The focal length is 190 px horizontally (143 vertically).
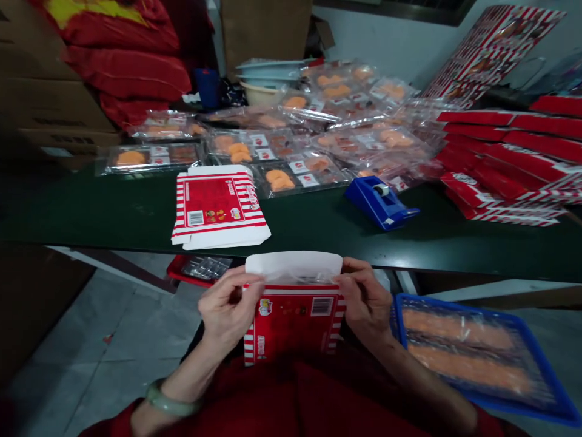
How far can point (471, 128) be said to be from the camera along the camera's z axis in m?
0.44

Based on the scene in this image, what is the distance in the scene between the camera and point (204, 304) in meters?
0.20

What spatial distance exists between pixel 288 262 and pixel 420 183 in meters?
0.48

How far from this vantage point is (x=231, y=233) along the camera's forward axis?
12.67 inches

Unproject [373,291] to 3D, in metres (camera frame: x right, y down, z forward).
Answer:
(0.092, 0.108, 0.219)

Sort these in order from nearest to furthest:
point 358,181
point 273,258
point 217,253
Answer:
point 273,258
point 217,253
point 358,181

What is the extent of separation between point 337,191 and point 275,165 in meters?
0.17

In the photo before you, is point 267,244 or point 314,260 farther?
point 267,244

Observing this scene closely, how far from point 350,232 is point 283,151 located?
33.5 centimetres

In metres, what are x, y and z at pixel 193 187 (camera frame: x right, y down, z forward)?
(-0.204, -0.084, 0.394)

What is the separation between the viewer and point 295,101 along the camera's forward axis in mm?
579

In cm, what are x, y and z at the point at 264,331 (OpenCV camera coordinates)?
(-3.5, 19.9, 25.1)

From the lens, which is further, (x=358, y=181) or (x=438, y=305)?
(x=438, y=305)

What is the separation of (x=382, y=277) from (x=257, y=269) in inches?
33.22

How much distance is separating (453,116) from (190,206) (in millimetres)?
625

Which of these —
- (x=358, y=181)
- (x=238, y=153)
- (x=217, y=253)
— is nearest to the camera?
(x=217, y=253)

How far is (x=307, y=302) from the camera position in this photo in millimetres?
236

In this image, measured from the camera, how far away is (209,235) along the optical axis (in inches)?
12.40

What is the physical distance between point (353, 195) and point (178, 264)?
0.85 m

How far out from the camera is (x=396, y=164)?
49.0 centimetres

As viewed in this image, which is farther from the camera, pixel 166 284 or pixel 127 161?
pixel 166 284

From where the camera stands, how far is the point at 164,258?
1038mm

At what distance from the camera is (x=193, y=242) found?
1.000 feet
